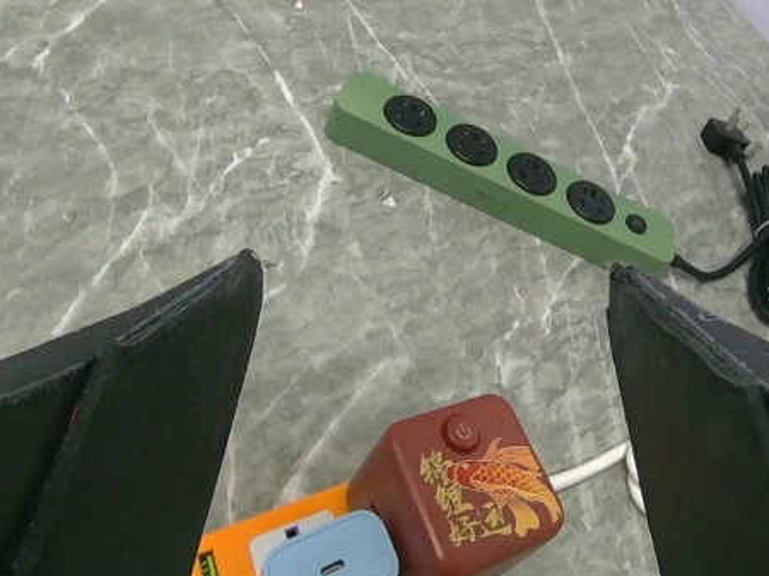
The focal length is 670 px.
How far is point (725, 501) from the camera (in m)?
0.08
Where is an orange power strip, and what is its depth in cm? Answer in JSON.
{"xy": [224, 575], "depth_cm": 24.2}
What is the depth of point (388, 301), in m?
0.38
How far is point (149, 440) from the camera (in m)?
0.10
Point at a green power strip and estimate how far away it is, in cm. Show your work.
Location: (410, 135)
Edge pixels: (337, 100), (673, 258)
Span in the image = sqrt((673 - 337)^2 + (258 - 100)^2) = 371 px
Physical span: about 24.5 cm
Depth = focal length * physical span / span in the image = 670 * 24.5 / 371 = 44.2 cm
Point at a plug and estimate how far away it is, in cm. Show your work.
Location: (725, 139)
Edge pixels: (719, 121), (732, 161)
Span in the image = sqrt((732 - 719)^2 + (161 - 121)^2) = 42 px
Physical span: about 3.9 cm
Depth = focal length * physical span / span in the image = 670 * 3.9 / 42 = 62.2 cm
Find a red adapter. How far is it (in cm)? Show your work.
Location: (455, 481)
Edge pixels: (387, 524), (543, 467)
Span in the image = sqrt((543 - 387)^2 + (524 - 467)^2) = 166 px
Physical span: about 6.0 cm
Depth = focal length * physical span / span in the image = 670 * 6.0 / 166 = 24.2 cm
